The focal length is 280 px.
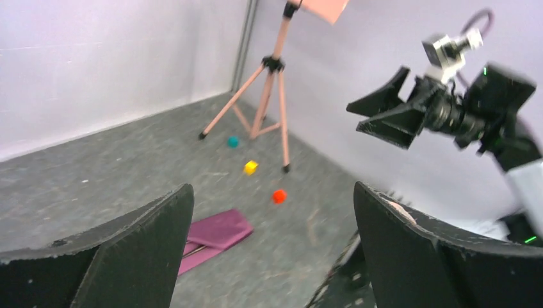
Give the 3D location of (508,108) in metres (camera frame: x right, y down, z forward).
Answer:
(0.342, -0.068, 0.402)

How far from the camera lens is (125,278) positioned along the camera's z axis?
81mm

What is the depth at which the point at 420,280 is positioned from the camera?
81mm

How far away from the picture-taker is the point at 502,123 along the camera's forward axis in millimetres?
414

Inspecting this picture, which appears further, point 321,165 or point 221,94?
point 221,94

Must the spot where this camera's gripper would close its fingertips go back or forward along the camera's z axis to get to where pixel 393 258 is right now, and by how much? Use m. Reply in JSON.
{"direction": "back", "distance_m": 0.051}

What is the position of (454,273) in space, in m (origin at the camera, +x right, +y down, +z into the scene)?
(0.042, 0.028, 0.065)

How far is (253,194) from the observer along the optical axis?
2.485 feet

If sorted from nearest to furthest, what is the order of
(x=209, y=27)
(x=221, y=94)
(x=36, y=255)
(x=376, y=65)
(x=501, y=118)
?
(x=36, y=255)
(x=501, y=118)
(x=376, y=65)
(x=209, y=27)
(x=221, y=94)

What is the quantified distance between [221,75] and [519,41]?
888mm

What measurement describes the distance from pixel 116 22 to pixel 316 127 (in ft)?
2.198

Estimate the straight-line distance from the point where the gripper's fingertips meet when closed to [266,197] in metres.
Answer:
0.621

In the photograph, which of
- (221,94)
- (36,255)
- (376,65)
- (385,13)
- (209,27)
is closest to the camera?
(36,255)

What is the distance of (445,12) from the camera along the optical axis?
66.8 cm

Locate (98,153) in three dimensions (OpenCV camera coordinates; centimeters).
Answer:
(-45.9, -0.3, 71.2)

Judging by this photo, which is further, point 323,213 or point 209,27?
point 209,27

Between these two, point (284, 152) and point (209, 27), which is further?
point (209, 27)

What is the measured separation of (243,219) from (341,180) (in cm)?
39.4

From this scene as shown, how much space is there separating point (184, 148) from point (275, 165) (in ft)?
0.915

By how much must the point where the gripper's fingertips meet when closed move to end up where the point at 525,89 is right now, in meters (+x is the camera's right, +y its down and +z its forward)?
(0.348, -0.109, 0.231)

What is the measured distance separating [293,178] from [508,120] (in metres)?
0.545

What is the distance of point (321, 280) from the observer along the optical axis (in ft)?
2.037

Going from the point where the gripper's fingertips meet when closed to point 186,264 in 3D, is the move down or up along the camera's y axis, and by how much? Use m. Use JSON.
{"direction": "down", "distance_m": 0.202}

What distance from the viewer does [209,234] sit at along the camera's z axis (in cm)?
60.6

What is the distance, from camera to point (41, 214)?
55.5 centimetres

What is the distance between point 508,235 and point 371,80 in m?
0.510

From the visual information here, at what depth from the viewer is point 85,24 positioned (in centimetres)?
62.9
